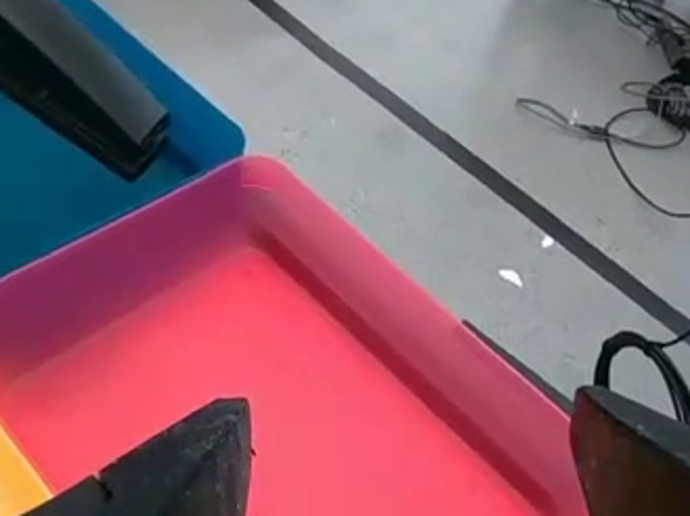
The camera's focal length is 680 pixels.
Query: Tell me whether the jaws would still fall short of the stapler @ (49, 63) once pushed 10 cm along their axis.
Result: yep
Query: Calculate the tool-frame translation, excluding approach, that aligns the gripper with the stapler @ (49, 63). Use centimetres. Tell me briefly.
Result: Just 15.7 cm to the left and 4.8 cm up.
